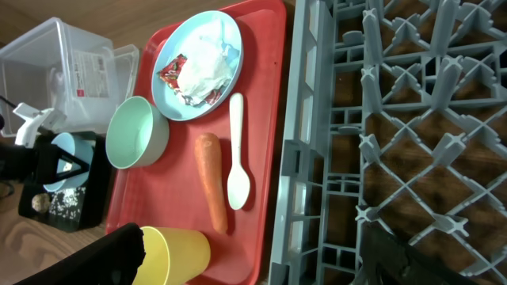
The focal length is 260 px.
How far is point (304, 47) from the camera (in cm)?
22.7
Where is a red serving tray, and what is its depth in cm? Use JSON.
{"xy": [159, 199], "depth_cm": 40.2}
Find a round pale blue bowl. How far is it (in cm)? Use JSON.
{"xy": [180, 112], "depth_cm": 41.7}
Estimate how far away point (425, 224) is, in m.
0.226
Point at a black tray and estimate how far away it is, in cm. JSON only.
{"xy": [90, 193], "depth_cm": 47.0}
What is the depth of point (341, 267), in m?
0.240
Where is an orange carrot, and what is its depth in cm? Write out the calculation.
Location: (208, 153)
Edge pixels: (206, 133), (214, 229)
Apparent size = √((214 - 206)² + (229 - 133)²) = 96 px
Physical size ≈ 12.3 cm
Distance from the camera = focal length · physical size / apparent size = 260 · 12.3 / 96 = 33.3 cm
